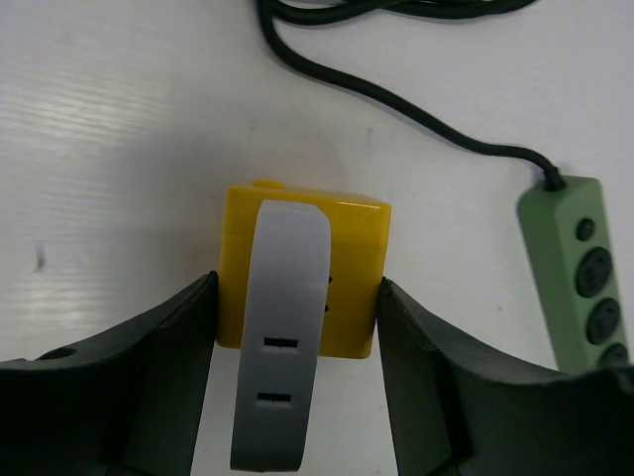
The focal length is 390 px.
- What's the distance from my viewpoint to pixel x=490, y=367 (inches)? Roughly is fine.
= 3
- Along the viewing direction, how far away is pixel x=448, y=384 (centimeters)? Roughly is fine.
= 7
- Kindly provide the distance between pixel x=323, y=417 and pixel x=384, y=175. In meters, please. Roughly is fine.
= 0.15
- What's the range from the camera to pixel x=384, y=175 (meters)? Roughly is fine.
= 0.22
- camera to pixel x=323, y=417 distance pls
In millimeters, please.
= 236
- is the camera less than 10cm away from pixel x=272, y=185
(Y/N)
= N
